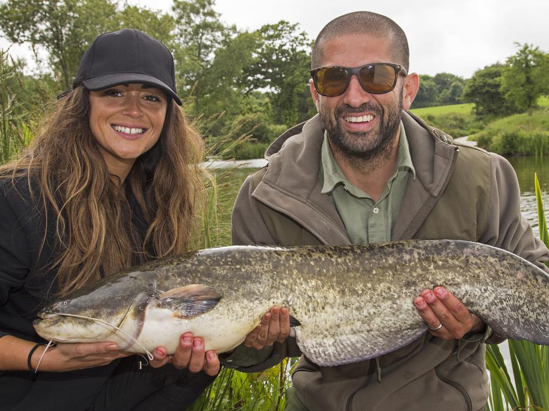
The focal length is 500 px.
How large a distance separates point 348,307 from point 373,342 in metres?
0.24

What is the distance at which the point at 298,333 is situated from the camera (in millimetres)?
2640

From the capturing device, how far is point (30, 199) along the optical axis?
107 inches

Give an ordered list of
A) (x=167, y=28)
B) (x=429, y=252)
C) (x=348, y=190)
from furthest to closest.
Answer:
(x=167, y=28) → (x=348, y=190) → (x=429, y=252)

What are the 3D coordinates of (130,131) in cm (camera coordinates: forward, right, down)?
(302, -86, -44)

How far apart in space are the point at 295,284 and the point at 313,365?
87 centimetres

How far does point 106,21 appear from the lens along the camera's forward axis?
4086 centimetres

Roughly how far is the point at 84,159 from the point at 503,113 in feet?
247

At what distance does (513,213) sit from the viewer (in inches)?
115

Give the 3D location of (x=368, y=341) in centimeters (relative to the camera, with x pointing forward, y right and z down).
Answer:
(264, 50, 72)

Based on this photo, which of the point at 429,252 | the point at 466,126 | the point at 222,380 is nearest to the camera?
the point at 429,252

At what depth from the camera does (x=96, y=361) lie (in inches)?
100

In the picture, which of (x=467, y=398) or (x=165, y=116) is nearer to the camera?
(x=467, y=398)

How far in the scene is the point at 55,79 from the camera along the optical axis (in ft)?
20.7

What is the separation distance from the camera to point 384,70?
305 cm

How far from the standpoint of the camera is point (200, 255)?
8.64 ft

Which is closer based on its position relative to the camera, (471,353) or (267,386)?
(471,353)

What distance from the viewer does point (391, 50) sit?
3.13 metres

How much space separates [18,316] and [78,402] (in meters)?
0.58

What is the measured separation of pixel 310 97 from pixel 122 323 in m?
65.3

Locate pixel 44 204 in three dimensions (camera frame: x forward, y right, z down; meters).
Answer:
(2.74, -1.25, -0.01)

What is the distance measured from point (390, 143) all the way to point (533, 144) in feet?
119
